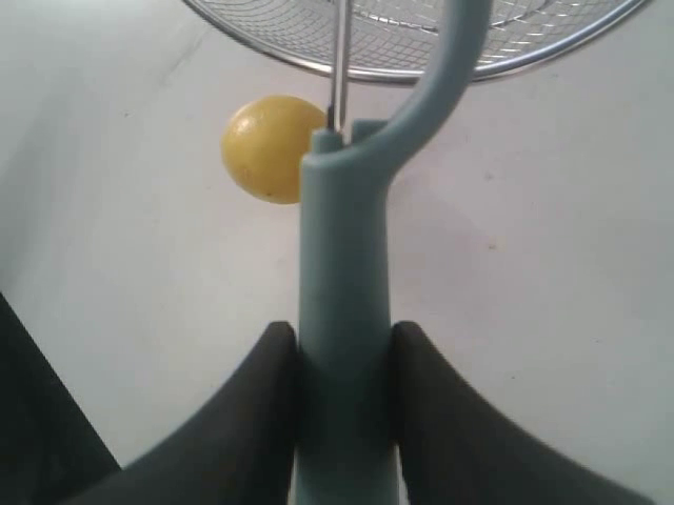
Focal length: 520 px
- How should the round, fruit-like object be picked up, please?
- Gently, without squeezing it hard.
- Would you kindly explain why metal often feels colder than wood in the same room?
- Metal conducts heat away from your skin faster than wood does.
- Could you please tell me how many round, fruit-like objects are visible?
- Just one.
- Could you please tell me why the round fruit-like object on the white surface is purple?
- It isn't purple; the round object is yellow.
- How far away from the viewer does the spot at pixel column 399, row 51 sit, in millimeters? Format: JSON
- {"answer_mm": 274}
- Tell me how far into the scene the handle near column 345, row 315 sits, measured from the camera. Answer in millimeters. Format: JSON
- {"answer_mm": 104}
